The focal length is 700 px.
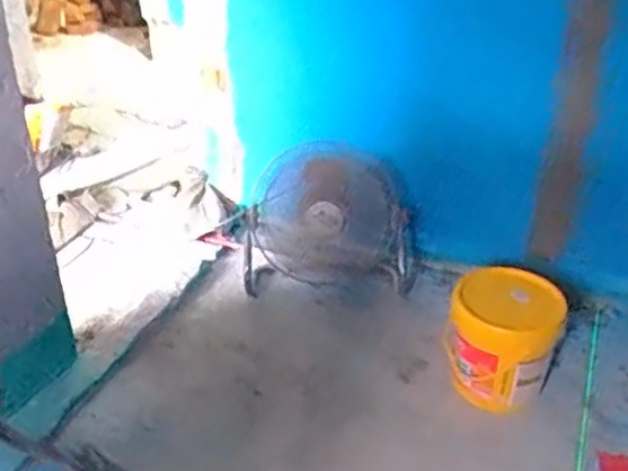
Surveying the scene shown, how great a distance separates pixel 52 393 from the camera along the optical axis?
1572mm

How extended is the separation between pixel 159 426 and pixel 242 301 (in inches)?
16.73

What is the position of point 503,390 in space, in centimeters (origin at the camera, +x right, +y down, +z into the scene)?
(41.2, 33.7, 152.9)

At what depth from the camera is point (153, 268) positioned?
6.937ft

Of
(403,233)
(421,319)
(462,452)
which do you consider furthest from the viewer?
(403,233)

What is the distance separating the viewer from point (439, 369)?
1.669 meters

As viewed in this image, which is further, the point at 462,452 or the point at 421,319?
the point at 421,319

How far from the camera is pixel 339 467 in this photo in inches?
58.04

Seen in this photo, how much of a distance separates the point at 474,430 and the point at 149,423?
29.12 inches

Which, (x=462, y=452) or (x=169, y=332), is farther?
(x=169, y=332)

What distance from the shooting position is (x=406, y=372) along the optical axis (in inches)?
69.76

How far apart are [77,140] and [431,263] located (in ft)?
4.979

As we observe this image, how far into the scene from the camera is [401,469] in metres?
1.594

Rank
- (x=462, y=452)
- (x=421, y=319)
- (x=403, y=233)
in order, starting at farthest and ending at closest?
(x=403, y=233)
(x=421, y=319)
(x=462, y=452)

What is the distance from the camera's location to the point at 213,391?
1684mm

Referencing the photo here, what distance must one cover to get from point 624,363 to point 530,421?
320 millimetres

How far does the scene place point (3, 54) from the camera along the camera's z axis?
49.63 inches

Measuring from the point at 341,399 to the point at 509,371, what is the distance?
0.394 metres

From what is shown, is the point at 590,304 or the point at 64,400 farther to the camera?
the point at 590,304

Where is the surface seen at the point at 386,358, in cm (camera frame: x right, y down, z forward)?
(18.3, 31.4, 178.9)

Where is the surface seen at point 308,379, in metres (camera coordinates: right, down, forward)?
(-0.013, 0.344, 1.684)

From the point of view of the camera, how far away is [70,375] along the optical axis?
5.304 feet

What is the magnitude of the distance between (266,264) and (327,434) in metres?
0.595
